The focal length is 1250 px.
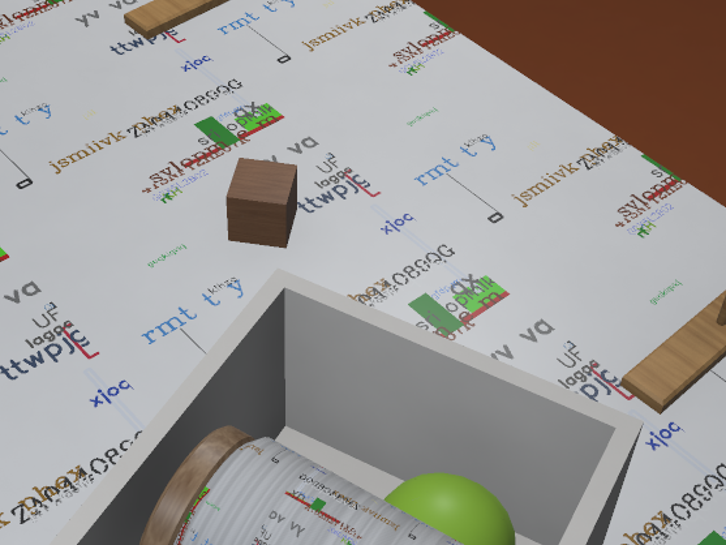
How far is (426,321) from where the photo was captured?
0.787 meters

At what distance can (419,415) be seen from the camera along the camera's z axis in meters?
0.652

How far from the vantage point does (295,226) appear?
84.3cm

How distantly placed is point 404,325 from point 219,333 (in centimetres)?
18.6

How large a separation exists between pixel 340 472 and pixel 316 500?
17.3 centimetres

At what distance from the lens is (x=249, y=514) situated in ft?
1.707

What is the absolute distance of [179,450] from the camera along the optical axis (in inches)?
23.31

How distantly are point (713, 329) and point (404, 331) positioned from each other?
0.251m

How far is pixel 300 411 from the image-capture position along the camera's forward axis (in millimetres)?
705

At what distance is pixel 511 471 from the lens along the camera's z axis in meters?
0.645

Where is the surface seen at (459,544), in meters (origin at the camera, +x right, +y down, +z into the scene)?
(0.042, 0.117, 0.538)

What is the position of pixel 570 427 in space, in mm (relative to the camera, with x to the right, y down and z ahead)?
(99, 74, 600)

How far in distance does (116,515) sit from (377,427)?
17.2 cm

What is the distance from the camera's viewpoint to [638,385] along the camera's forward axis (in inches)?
29.28

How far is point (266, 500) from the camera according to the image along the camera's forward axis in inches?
20.64

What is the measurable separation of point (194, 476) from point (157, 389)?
215 millimetres

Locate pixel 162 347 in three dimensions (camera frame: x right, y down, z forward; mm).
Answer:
(-123, 46, 763)
